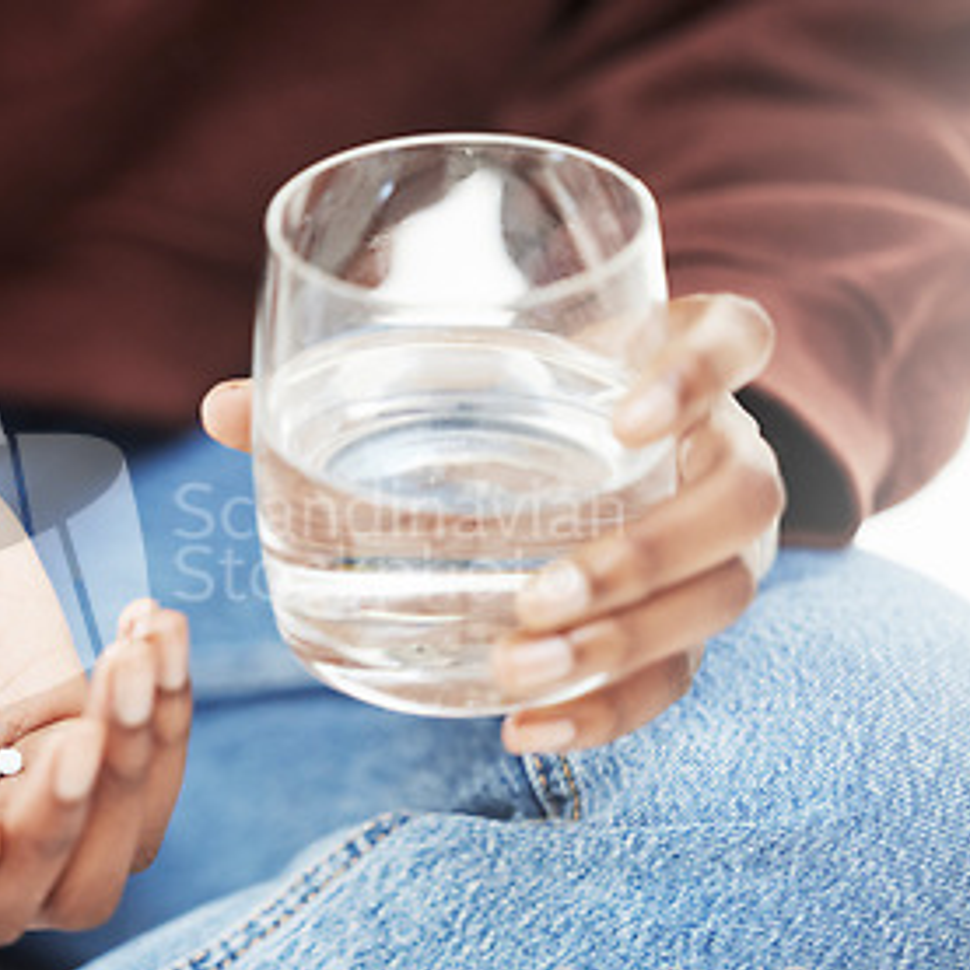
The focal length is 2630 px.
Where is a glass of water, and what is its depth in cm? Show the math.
Pixel: (442, 400)
Endpoints: (379, 702), (506, 141)
Size in pixels = √((506 − 379)² + (702 − 141)²) = 575 px
Physical size ≈ 10.8 cm
Distance = focal length × physical size / size in pixels = 2630 × 10.8 / 575 = 49.4 cm
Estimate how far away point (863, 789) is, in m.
0.597
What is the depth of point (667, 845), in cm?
58.7
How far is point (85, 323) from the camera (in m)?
0.717
